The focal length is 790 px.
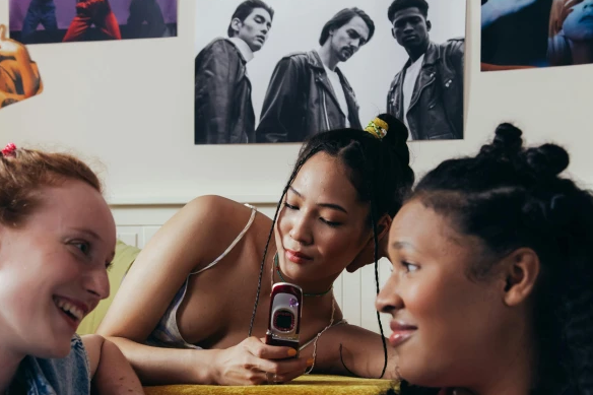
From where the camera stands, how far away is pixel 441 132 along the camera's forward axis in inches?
77.6

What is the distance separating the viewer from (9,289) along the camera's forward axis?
0.82 metres

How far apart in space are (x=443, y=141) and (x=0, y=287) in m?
1.35

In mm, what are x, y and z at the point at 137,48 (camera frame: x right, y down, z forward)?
(-430, -404, 2133)

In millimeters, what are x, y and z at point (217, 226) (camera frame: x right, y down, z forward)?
(-144, 54, 1450)

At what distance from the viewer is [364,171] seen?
1.33m

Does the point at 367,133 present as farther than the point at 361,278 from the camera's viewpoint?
No

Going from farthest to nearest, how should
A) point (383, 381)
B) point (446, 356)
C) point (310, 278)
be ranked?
1. point (310, 278)
2. point (383, 381)
3. point (446, 356)

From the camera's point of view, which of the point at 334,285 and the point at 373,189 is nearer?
the point at 373,189

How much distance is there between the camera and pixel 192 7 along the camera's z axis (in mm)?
2106

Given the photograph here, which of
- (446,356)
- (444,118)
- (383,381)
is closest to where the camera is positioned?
(446,356)

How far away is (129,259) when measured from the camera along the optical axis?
173 centimetres

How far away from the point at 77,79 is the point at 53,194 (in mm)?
1372

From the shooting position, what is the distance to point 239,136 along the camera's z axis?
2073 millimetres

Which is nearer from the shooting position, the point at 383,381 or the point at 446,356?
the point at 446,356

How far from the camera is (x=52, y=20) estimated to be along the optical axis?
2.17 metres

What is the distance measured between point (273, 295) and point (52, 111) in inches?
52.8

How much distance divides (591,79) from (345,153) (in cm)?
86

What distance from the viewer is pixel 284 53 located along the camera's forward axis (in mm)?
2061

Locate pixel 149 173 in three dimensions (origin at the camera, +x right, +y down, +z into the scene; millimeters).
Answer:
(-393, -65, 2115)

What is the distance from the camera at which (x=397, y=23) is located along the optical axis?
2003mm

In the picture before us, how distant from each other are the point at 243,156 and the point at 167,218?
0.26 meters

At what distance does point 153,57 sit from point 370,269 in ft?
2.65
